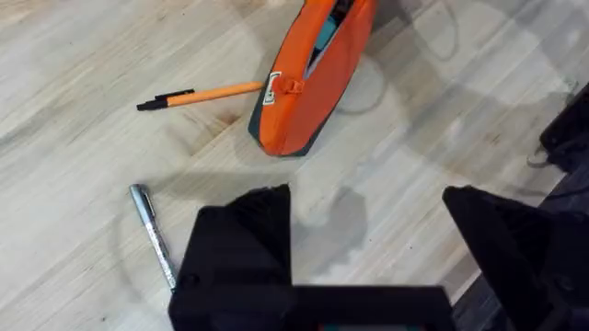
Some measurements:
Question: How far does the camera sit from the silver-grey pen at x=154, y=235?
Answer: Estimated at 36.0 centimetres.

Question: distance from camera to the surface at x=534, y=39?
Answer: 50.0 centimetres.

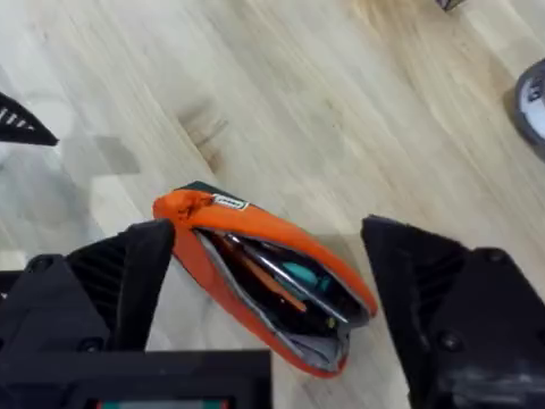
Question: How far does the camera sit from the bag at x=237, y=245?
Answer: Estimated at 40.4 centimetres.

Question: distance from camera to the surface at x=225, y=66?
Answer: 45.9 centimetres.

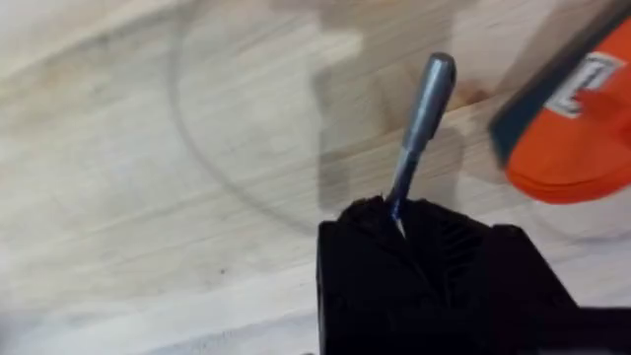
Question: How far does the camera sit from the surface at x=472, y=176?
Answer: Estimated at 28.1 centimetres.

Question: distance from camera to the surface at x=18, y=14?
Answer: 25.9 centimetres.

